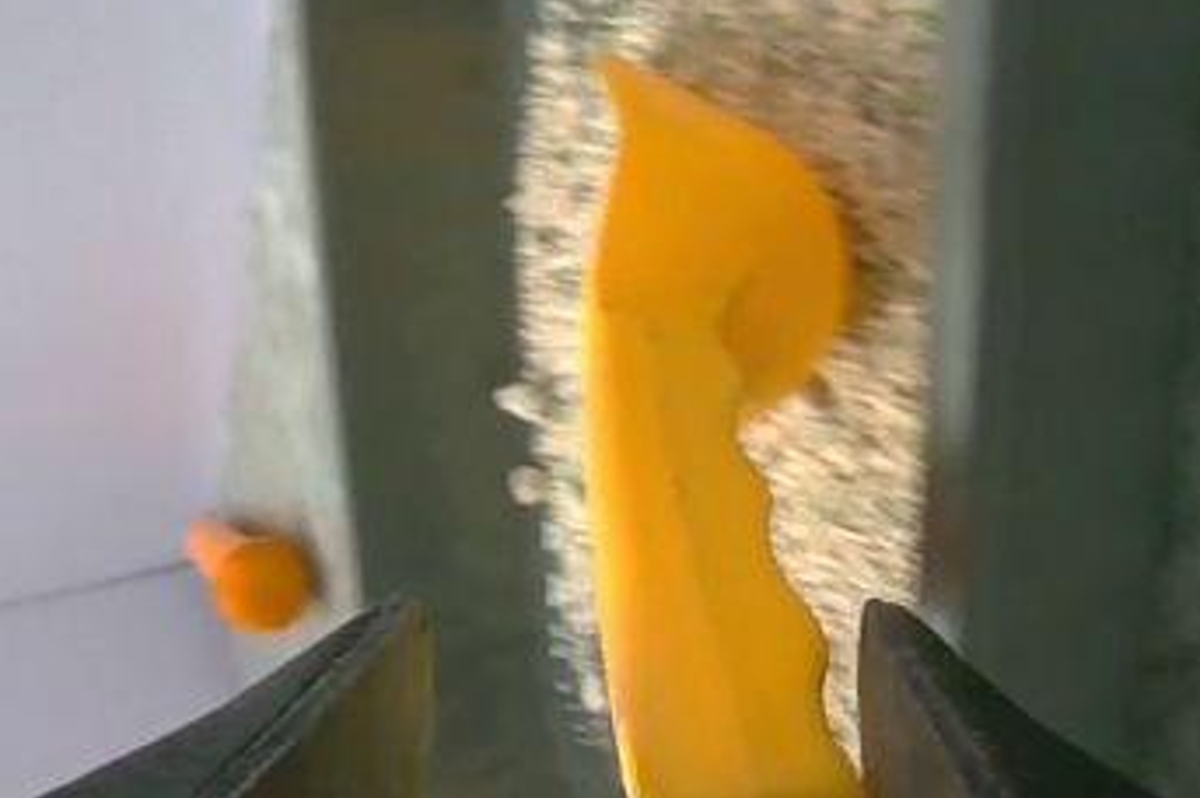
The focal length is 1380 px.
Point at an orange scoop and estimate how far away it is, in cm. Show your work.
Location: (257, 572)
Edge pixels: (214, 589), (295, 546)
Apparent size = √((295 - 214)² + (589 - 546)²) = 92 px
True size ≈ 4.4 cm
Depth = focal length · true size / apparent size = 1380 · 4.4 / 92 = 66.0 cm
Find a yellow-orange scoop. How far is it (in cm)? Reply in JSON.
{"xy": [722, 271], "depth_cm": 23.1}
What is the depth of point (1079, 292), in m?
0.183
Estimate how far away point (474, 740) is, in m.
0.422
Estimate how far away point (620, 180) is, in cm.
23.0
